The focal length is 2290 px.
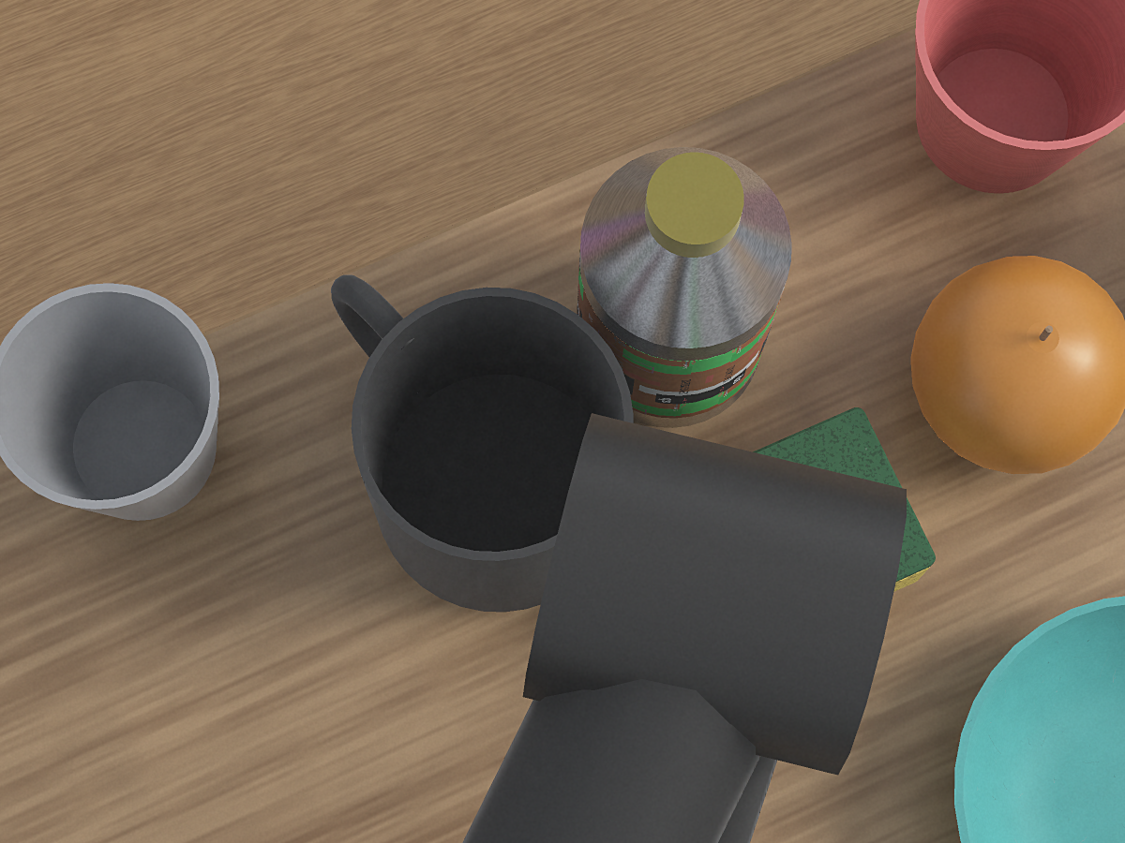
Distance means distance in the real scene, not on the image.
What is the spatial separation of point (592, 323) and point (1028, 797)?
0.754ft

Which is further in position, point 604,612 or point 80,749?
point 80,749

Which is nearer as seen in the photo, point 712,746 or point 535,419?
point 712,746

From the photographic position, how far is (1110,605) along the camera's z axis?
79.1cm

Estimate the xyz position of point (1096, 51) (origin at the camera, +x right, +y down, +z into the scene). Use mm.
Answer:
(196, -136, 841)

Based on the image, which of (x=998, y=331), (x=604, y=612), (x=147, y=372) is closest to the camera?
(x=604, y=612)

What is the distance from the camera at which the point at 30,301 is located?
1.683 m

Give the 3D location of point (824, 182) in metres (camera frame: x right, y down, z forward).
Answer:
(0.099, -0.091, 0.868)

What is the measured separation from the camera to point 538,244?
2.826 feet

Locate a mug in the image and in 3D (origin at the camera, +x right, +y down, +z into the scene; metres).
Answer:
[474, 432], at (-0.032, 0.004, 0.840)

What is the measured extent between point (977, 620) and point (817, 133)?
0.639 feet

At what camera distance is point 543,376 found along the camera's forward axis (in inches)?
32.86

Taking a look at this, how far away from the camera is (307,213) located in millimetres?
1701

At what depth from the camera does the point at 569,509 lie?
422 millimetres

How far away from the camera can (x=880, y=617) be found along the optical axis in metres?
0.417

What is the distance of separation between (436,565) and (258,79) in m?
1.032

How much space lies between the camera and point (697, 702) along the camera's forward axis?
42.5 cm

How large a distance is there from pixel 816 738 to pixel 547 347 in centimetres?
38.3
